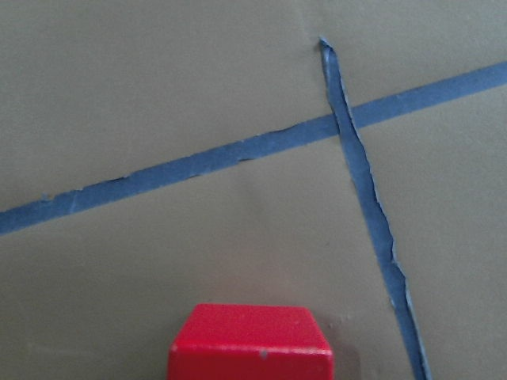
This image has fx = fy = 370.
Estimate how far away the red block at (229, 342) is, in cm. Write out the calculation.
Physical span ≈ 4.7 cm
Edges: (173, 342), (326, 342)
Apparent span = 326 - 173 = 153 px
Depth = focal length · physical span / apparent span = 370 · 4.7 / 153 = 11.4 cm
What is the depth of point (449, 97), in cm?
16.3
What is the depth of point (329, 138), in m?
0.16
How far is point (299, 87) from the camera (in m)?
0.16
